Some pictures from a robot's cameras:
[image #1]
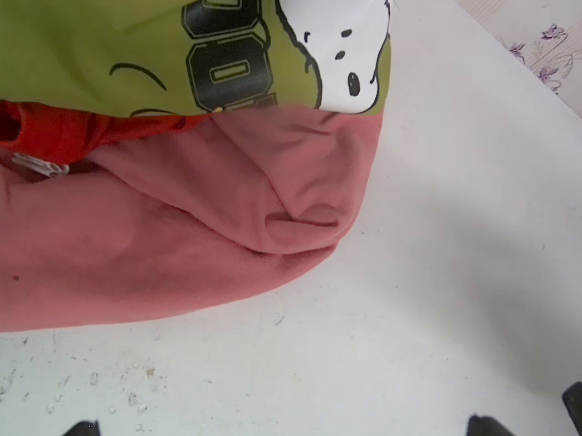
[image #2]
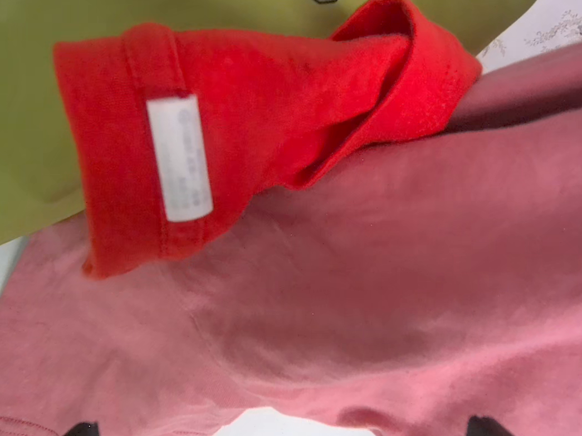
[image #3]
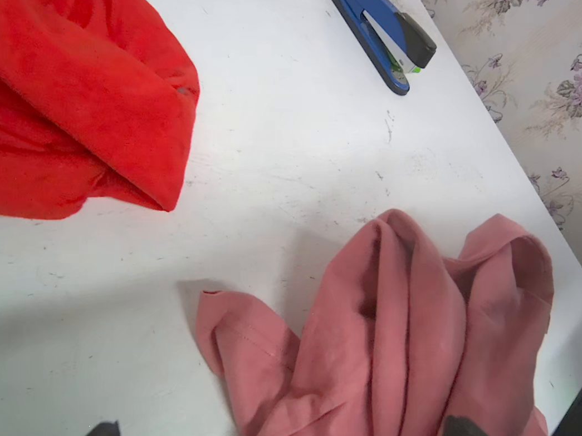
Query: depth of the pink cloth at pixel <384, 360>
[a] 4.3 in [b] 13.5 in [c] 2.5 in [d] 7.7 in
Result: d
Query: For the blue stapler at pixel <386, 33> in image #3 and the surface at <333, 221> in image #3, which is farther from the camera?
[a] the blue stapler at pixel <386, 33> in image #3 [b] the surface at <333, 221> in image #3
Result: a
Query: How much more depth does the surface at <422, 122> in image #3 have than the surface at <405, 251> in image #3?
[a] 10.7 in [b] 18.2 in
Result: a
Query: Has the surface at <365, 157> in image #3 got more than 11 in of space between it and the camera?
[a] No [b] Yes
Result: b
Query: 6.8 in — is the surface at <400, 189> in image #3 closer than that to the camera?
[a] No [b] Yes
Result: a
